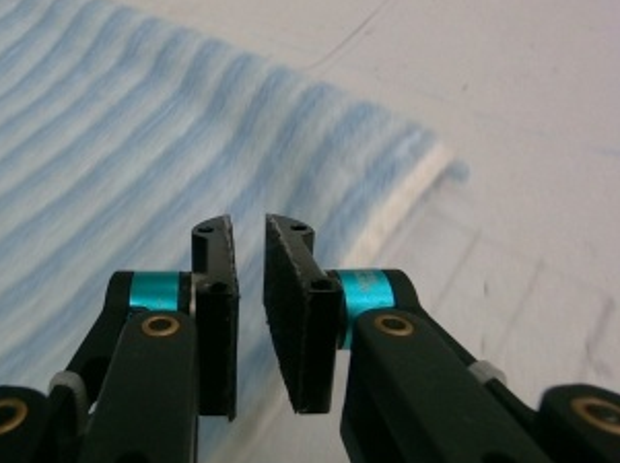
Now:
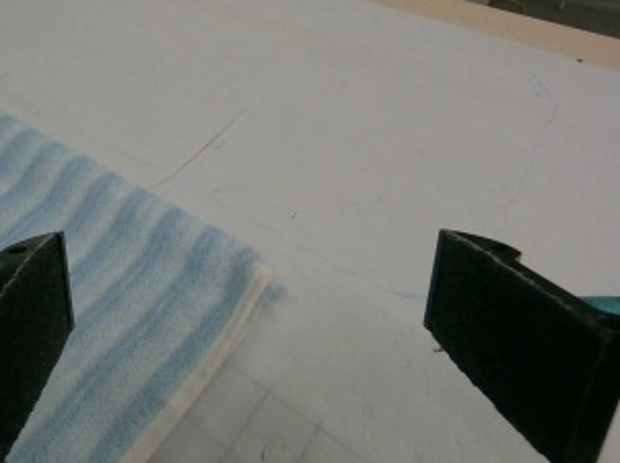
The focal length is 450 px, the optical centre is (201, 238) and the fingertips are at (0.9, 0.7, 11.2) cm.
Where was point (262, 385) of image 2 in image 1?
[470, 228]
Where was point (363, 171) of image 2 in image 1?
[529, 47]
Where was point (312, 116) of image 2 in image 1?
[461, 1]
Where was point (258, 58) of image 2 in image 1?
out of view
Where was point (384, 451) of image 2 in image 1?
[618, 284]
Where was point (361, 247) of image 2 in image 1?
[544, 113]
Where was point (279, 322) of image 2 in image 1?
[472, 177]
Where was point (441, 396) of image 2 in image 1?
out of view
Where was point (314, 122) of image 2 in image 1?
[465, 7]
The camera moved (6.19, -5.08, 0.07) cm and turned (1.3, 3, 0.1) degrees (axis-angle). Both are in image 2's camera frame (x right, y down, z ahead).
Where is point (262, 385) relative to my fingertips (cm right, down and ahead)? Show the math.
In image 1: (470, 228)
Lens distortion: small
With the camera's turn undone = (470, 228) rotated by (-1.3, -3, -0.1) degrees = (439, 238)
Shift in x = 439 - 262 = 177 px
Pixels from centre = 439 - 201 = 238 px
Depth = (focal length × move right - pixels from centre × move ahead) / shift = (450 × 6.19 - 238 × 0.07) / 177 = (2785.5 - 16.66) / 177 = 2768.84 / 177 = 15.6 cm
Right of the camera = (x - centre x) × depth / focal length = (262 - 201) × 15.6 / 450 = 2.1 cm
Down from the camera = (y - centre y) × depth / focal length = (385 - 238) × 15.6 / 450 = 5.1 cm
Offset = (right, down, depth) - fingertips = (2.1, 5.1, 15.6) - (0.9, 0.7, 11.2) = (1.2, 4.4, 4.4) cm
Between the fingers? no
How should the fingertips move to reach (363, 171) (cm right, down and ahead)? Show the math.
In image 1: (529, 47)
Lens distortion: small
With the camera's turn undone = (529, 47) rotated by (-1.3, -3, -0.1) degrees = (491, 65)
Shift in x = 491 - 363 = 128 px
Pixels from centre = 491 - 201 = 290 px
Depth = (focal length × move right - pixels from centre × move ahead) / shift = (450 × 6.19 - 290 × 0.07) / 128 = (2785.5 - 20.3) / 128 = 2765.2 / 128 = 21.6 cm
Right of the camera = (x - centre x) × depth / focal length = (363 - 201) × 21.6 / 450 = 7.8 cm
Down from the camera = (y - centre y) × depth / focal length = (171 - 238) × 21.6 / 450 = -3.2 cm
Offset = (right, down, depth) - fingertips = (7.8, -3.2, 21.6) - (0.9, 0.7, 11.2) = (6.9, -3.9, 10.4) cm
Between the fingers? no
